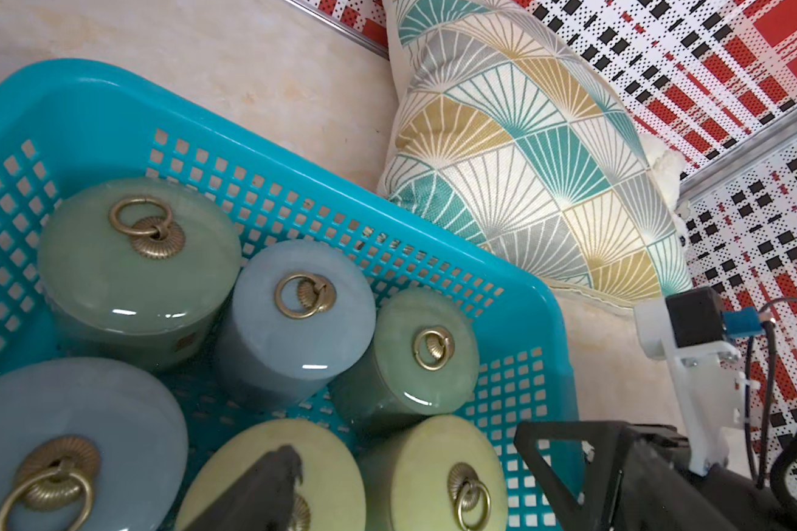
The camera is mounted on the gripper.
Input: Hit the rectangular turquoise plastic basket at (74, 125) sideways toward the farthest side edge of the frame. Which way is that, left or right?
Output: right
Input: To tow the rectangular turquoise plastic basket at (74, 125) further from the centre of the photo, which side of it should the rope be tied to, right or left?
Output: left
